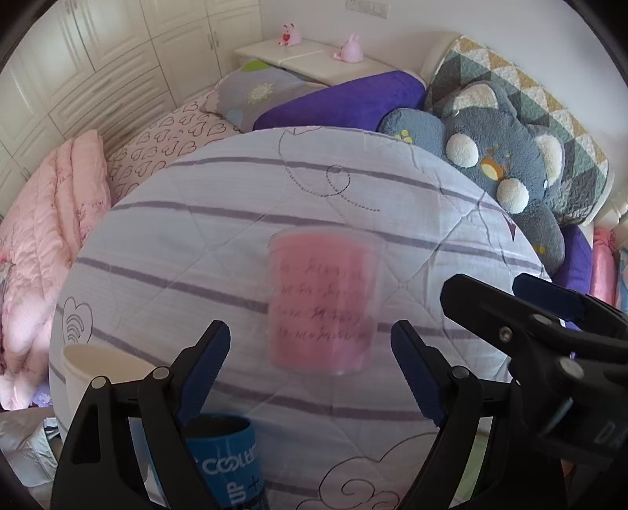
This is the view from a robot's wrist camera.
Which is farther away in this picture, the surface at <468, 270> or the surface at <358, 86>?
surface at <358, 86>
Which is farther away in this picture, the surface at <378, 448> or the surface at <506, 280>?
surface at <506, 280>
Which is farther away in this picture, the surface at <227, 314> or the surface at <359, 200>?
surface at <359, 200>
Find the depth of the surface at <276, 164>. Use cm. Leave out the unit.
20.9
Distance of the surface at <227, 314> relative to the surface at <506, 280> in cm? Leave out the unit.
23.0
